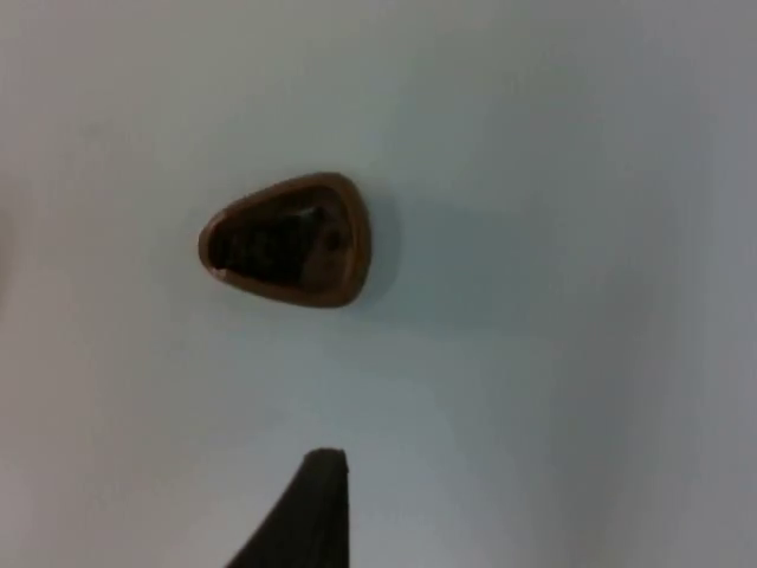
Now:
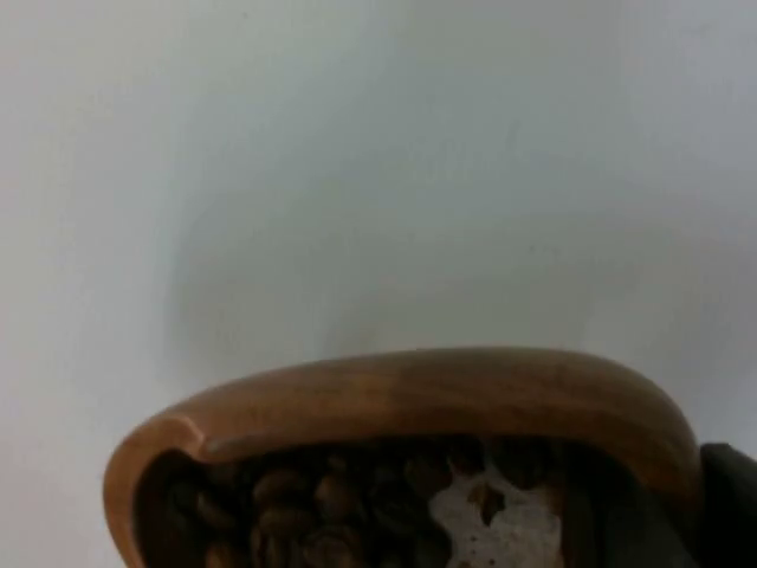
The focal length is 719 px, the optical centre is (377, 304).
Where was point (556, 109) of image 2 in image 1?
[389, 84]
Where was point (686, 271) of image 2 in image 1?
[442, 143]
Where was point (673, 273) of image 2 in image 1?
[437, 144]
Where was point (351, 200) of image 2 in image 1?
[310, 119]
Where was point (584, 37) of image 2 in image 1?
[399, 58]
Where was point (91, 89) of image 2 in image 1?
[216, 81]
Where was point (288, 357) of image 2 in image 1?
[283, 180]
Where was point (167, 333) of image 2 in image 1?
[236, 171]
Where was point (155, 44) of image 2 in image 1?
[240, 65]
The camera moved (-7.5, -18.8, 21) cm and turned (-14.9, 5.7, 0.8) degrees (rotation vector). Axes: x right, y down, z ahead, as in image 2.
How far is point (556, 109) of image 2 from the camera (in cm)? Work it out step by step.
Same point in image 1: (389, 84)
Lens distortion: small
Corrected for the turn = (389, 84) rotated by (14.9, -5.7, -0.8) degrees = (309, -145)
Parallax in y = -145 - 109 = -254 px
Pixels from centre = -145 - 304 = -449 px
Depth = (focal length · move down - pixels from centre · move ahead) / parallax = (719 · (-18.8) - (-449) · 21) / (-254) = (-13517.2 - (-9429)) / (-254) = -4088.2 / (-254) = 16.1 cm
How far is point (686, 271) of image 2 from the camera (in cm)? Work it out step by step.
Same point in image 1: (442, 143)
Lens distortion: small
Corrected for the turn = (442, 143) rotated by (14.9, -5.7, -0.8) degrees = (369, -70)
Parallax in y = -70 - 271 = -341 px
Pixels from centre = -70 - 304 = -374 px
Depth = (focal length · move down - pixels from centre · move ahead) / parallax = (719 · (-18.8) - (-374) · 21) / (-341) = (-13517.2 - (-7854)) / (-341) = -5663.2 / (-341) = 16.6 cm
